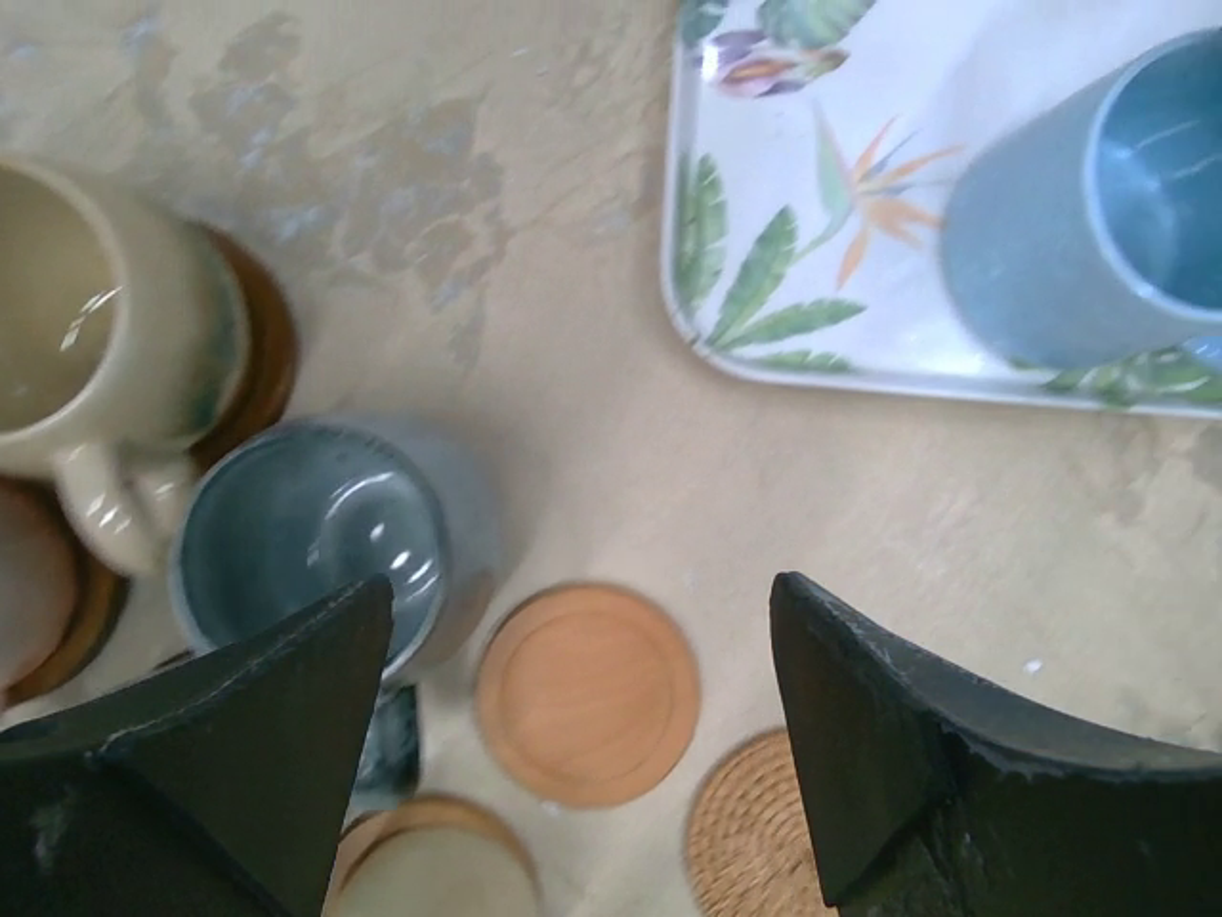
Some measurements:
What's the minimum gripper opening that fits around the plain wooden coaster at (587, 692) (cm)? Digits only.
8.9
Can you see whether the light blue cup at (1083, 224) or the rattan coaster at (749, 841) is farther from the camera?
rattan coaster
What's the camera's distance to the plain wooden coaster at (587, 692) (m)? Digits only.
0.301
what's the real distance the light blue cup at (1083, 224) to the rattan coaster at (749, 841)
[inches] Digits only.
10.1
